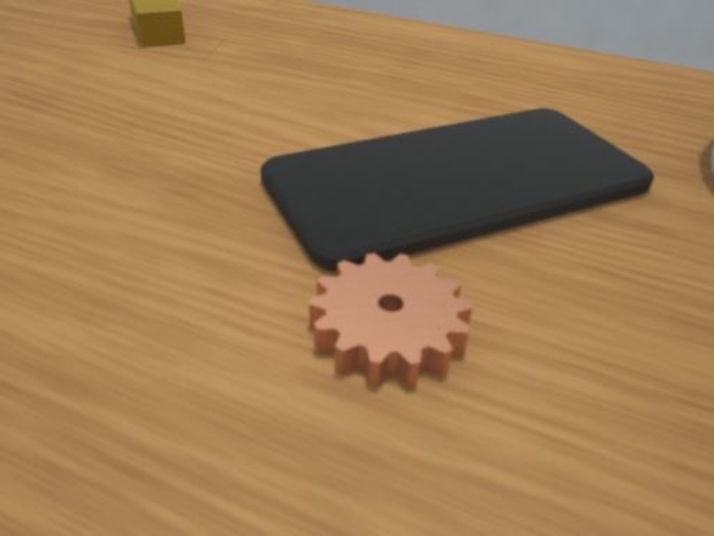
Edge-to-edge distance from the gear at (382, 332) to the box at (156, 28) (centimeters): 24.9
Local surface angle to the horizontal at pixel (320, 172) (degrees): 0
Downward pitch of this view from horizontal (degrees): 39
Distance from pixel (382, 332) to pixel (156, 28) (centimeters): 28.6
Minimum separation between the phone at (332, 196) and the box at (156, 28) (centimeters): 16.9
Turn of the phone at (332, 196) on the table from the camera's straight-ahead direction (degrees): 63
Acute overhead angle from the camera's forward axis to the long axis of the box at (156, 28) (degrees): 23
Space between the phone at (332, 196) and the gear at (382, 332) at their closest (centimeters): 0.4
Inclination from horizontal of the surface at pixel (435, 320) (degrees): 0
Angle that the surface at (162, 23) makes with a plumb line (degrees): 0
